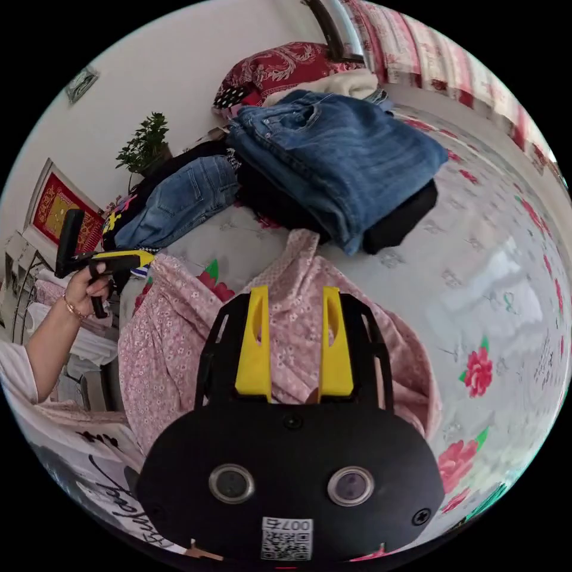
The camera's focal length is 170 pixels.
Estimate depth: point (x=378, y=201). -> 138mm
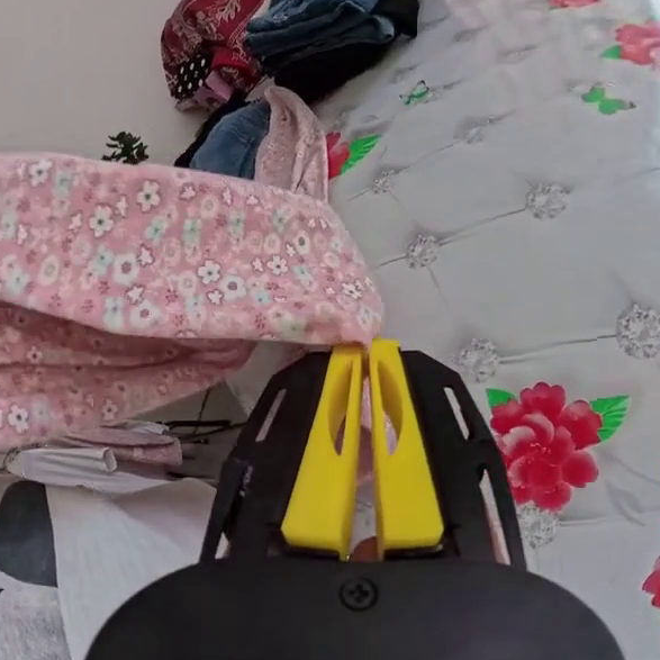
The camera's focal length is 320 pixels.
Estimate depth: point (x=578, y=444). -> 112mm
